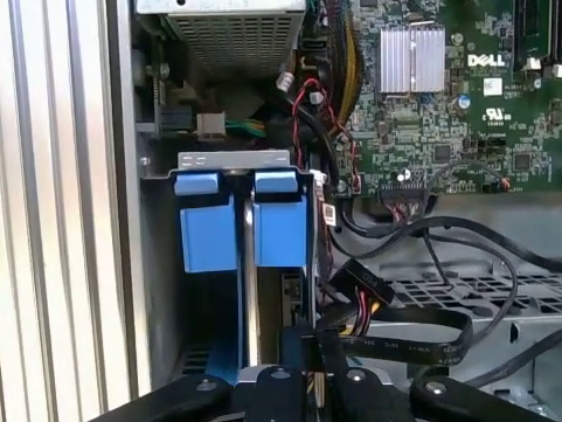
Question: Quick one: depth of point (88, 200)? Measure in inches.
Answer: 13.0 in

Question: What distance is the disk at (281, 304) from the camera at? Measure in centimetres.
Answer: 19.7 cm

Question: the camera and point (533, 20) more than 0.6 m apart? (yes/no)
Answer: no

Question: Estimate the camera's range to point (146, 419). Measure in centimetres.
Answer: 9.2 cm

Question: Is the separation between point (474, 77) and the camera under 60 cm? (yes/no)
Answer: yes

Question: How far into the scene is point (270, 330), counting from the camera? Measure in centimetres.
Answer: 19.7 cm

